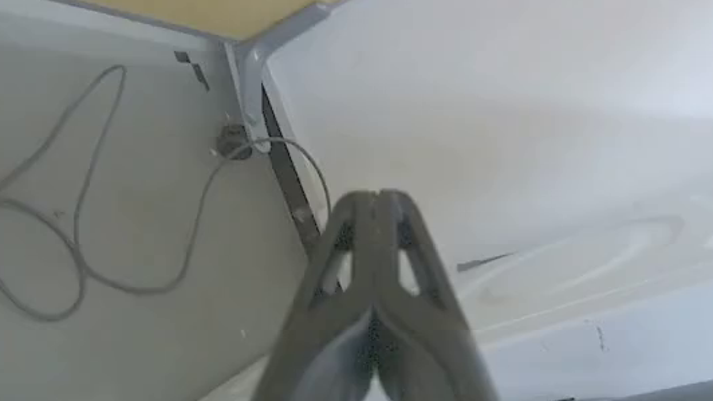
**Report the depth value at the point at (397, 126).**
about 1.26 m

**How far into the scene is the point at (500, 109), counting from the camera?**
about 1.16 m

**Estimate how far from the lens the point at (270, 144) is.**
about 1.32 m

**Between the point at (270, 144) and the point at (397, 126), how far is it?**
about 0.26 m

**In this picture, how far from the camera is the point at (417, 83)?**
about 1.21 m

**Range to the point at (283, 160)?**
about 1.34 m

